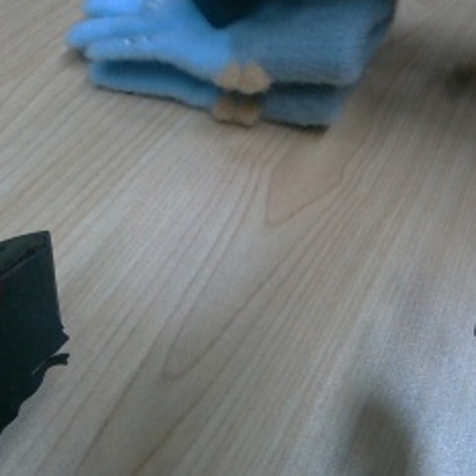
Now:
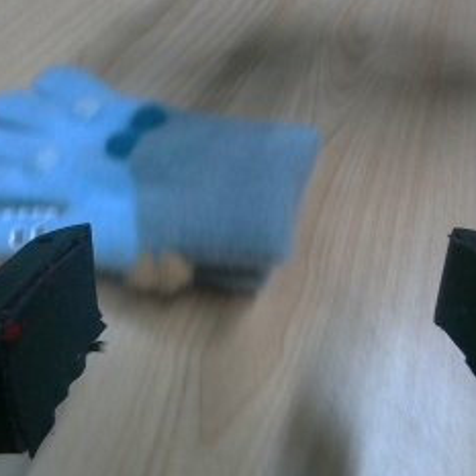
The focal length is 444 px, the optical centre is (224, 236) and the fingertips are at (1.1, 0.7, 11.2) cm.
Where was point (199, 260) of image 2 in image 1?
[278, 74]
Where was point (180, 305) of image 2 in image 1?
[258, 133]
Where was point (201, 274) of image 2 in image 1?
[278, 94]
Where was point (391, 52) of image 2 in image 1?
out of view
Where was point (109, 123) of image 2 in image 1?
out of view
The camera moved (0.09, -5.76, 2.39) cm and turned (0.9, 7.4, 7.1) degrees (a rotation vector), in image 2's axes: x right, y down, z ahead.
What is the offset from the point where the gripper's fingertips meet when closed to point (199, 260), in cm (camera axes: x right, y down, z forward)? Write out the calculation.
Match in image 1: (278, 74)
Lens distortion: small
Without the rotation = (278, 74) rotated by (-0.9, -7.4, -7.1) degrees = (201, 81)
Disparity in y = 81 - 260 = -179 px
Pixels from centre = 81 - 236 = -155 px
Depth = (focal length × move down - pixels from centre × move ahead) / disparity = (444 × (-5.76) - (-155) × 2.39) / (-179) = (-2557.44 - (-370.45)) / (-179) = -2186.99 / (-179) = 12.2 cm
Right of the camera = (x - centre x) × depth / focal length = (199 - 224) × 12.2 / 444 = -0.7 cm
Down from the camera = (y - centre y) × depth / focal length = (260 - 236) × 12.2 / 444 = 0.7 cm
From the fingertips = (right, down, depth) - fingertips = (-0.7, 0.7, 12.2) - (1.1, 0.7, 11.2) = (-1.8, 0.0, 1.0) cm
Between the fingers? maybe
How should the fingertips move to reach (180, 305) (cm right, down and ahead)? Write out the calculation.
Match in image 1: (258, 133)
Lens distortion: small
Without the rotation = (258, 133) rotated by (-0.9, -7.4, -7.1) degrees = (188, 140)
Disparity in y = 140 - 305 = -165 px
Pixels from centre = 140 - 236 = -96 px
Depth = (focal length × move down - pixels from centre × move ahead) / disparity = (444 × (-5.76) - (-96) × 2.39) / (-165) = (-2557.44 - (-229.44)) / (-165) = -2328 / (-165) = 14.1 cm
Right of the camera = (x - centre x) × depth / focal length = (180 - 224) × 14.1 / 444 = -1.4 cm
Down from the camera = (y - centre y) × depth / focal length = (305 - 236) × 14.1 / 444 = 2.2 cm
From the fingertips = (right, down, depth) - fingertips = (-1.4, 2.2, 14.1) - (1.1, 0.7, 11.2) = (-2.5, 1.5, 2.9) cm
Between the fingers? no
